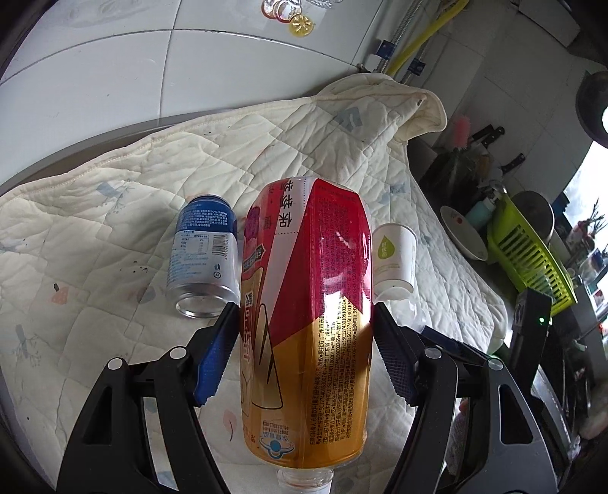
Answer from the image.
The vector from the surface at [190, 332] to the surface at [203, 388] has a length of 14.3 cm.
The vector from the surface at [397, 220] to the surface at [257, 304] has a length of 38.7 cm.
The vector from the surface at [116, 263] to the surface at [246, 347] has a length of 20.3 cm.
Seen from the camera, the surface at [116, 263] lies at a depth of 19.1 cm.
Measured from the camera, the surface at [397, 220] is 42.2 cm away.
